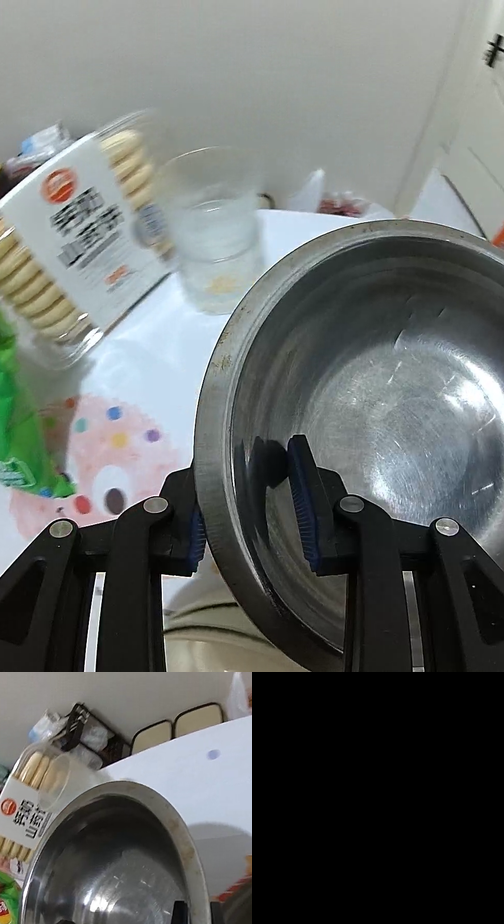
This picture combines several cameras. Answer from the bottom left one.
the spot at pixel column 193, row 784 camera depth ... 11.9 inches
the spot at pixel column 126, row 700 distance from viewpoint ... 39.5 inches
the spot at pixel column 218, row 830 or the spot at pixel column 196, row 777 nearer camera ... the spot at pixel column 218, row 830
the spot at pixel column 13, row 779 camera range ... 13.2 inches
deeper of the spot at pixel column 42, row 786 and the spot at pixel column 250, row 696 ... the spot at pixel column 250, row 696
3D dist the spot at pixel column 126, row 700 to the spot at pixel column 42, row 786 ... 30.9 inches
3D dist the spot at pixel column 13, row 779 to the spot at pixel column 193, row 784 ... 9.6 inches
